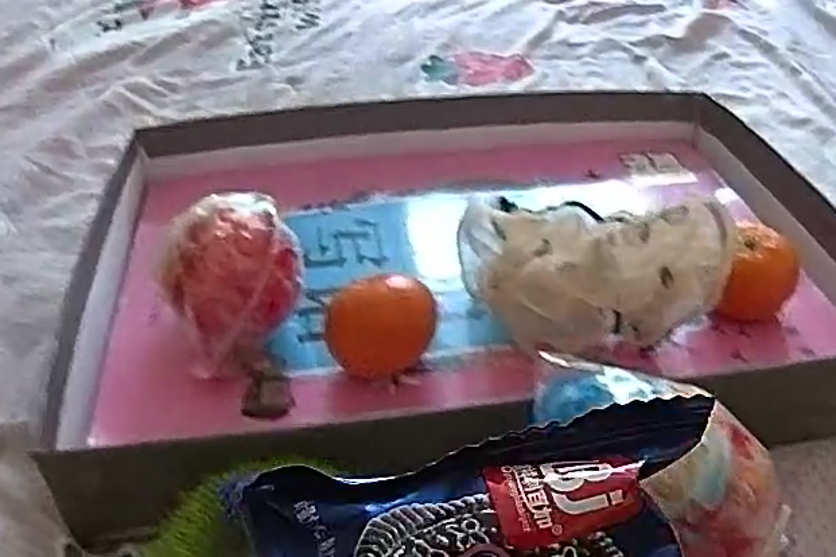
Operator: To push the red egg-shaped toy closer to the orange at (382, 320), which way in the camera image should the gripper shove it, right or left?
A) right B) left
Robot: A) right
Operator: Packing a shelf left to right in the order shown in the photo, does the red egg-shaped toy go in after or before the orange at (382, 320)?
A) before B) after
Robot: A) before
